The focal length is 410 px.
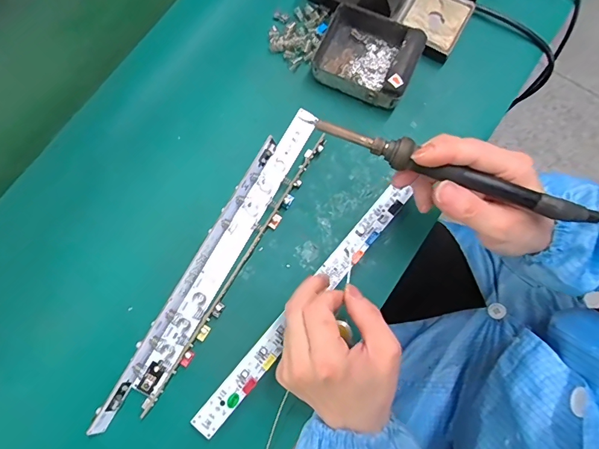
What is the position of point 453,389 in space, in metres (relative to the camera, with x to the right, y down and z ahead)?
(0.175, 0.188, 0.470)

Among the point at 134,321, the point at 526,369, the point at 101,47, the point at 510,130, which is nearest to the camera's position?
the point at 526,369

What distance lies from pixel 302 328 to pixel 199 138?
0.220 meters

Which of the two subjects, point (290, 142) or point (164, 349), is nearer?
point (164, 349)

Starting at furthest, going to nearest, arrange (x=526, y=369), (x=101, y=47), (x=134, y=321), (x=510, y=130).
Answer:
(x=510, y=130) → (x=101, y=47) → (x=134, y=321) → (x=526, y=369)

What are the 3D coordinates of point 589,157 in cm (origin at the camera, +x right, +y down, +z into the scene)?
(80.3, -18.4, 114.5)

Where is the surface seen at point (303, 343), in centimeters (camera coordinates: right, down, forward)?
(0.3, 8.5, 29.6)

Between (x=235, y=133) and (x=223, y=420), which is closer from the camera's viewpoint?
(x=223, y=420)

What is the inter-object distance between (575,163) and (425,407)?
99.4cm

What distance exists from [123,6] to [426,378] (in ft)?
1.738

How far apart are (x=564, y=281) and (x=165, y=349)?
1.063ft

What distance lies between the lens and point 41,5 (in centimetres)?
43.3

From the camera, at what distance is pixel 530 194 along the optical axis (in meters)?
0.275

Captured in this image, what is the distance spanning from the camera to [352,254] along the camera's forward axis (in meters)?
0.371

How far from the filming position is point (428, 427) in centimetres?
45.8

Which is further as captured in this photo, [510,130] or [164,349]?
[510,130]

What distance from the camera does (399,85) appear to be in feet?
1.247

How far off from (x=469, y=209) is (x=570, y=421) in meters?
0.165

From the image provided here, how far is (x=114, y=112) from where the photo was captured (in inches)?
16.04

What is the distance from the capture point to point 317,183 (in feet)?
1.307

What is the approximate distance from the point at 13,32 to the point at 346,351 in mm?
457

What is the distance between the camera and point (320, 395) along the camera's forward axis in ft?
0.967

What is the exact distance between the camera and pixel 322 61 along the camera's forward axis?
1.378 feet
